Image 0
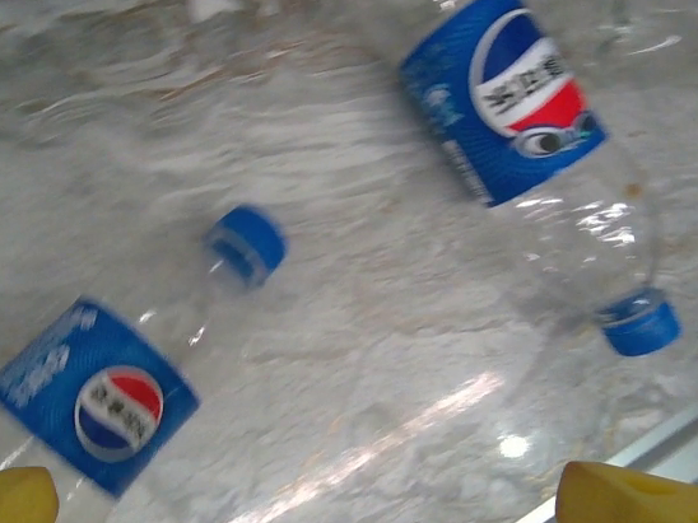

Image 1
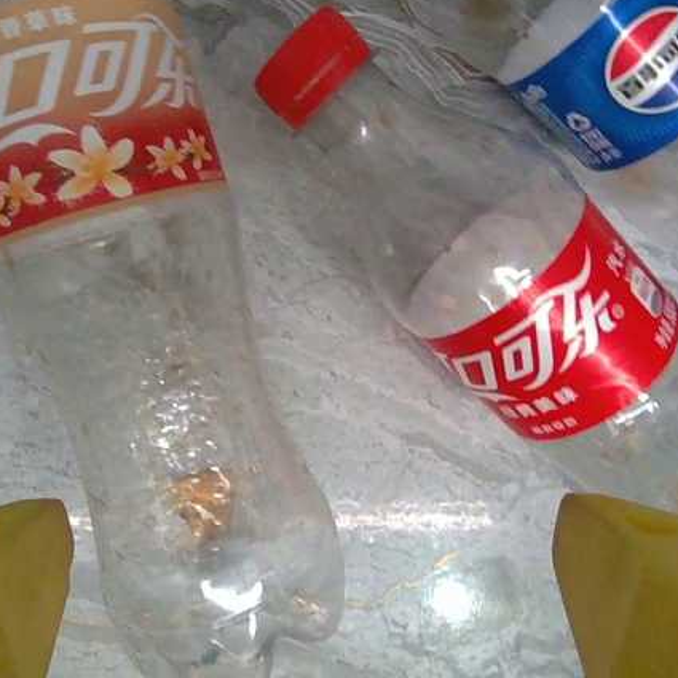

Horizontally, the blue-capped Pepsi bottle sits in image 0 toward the right.
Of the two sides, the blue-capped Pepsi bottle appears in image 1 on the right.
